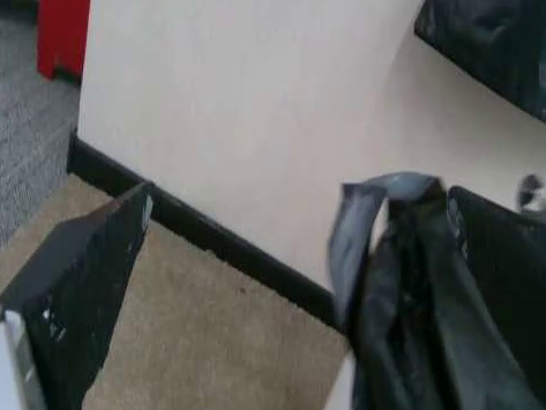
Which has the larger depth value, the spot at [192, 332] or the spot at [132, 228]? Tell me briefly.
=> The spot at [192, 332], by depth.
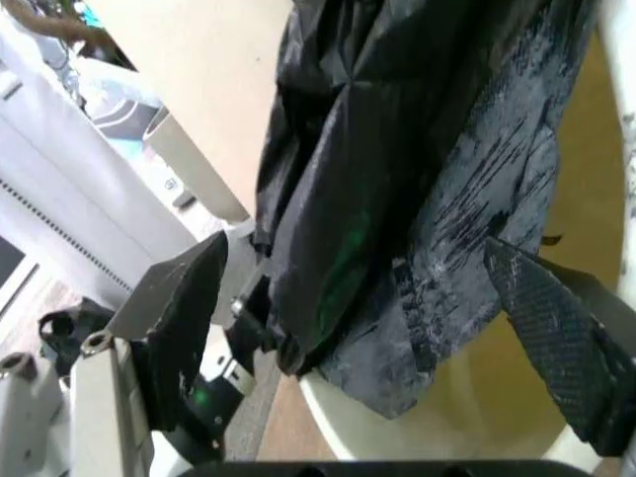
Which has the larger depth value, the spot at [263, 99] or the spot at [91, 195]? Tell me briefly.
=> The spot at [91, 195], by depth.
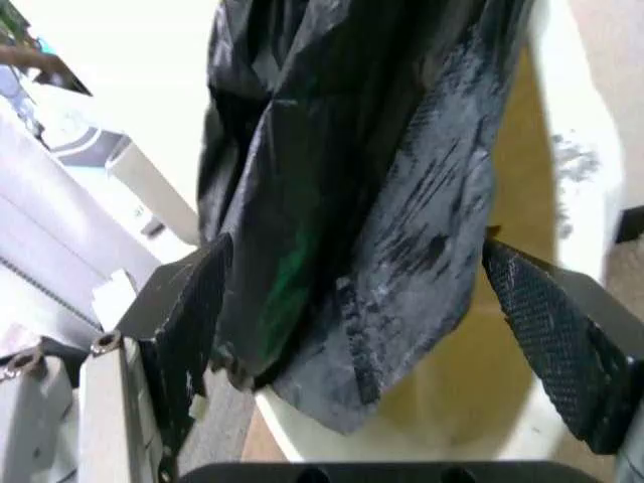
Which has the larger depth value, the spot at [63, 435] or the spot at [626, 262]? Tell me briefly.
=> The spot at [626, 262], by depth.
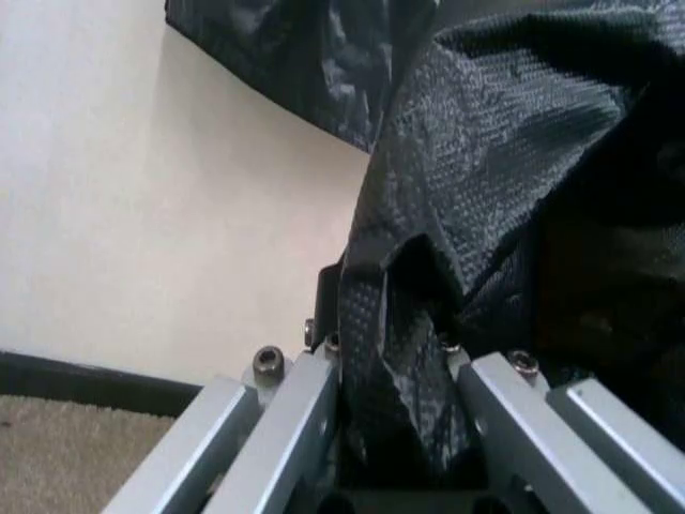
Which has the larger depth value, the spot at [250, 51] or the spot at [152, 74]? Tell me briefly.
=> The spot at [152, 74], by depth.
